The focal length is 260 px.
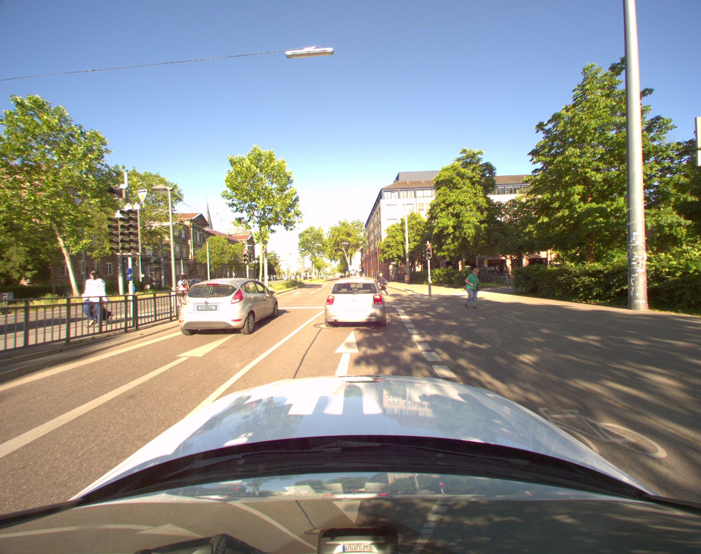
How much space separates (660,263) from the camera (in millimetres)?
8323

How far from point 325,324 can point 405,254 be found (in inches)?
1241

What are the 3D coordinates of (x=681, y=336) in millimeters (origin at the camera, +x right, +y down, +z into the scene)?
(6442, 1197, 5185)

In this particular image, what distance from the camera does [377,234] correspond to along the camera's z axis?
66.7 m

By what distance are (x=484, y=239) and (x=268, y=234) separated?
17.6m

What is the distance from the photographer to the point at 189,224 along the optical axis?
221ft

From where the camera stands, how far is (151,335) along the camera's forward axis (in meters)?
6.77

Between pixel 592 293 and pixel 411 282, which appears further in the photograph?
pixel 411 282

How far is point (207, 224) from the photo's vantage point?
74.2 m

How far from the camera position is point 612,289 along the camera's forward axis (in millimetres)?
9639

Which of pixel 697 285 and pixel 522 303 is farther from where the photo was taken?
pixel 522 303

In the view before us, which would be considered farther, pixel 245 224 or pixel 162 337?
pixel 245 224

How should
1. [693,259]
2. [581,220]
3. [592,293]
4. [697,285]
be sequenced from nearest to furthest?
[697,285]
[693,259]
[592,293]
[581,220]

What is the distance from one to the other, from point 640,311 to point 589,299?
2.71 m

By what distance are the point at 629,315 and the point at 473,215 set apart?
1647 cm

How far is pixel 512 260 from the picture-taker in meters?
51.3

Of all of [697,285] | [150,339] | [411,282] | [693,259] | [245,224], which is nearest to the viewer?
[150,339]

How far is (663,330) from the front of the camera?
573 cm

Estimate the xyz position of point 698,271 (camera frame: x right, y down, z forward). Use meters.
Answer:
(10.08, -0.12, 7.69)

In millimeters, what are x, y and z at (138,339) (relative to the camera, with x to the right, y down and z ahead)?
(-5197, 1521, 6271)

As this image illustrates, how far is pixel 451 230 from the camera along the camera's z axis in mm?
21645

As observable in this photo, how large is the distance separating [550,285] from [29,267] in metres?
50.3

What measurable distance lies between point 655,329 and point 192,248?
79.0 m
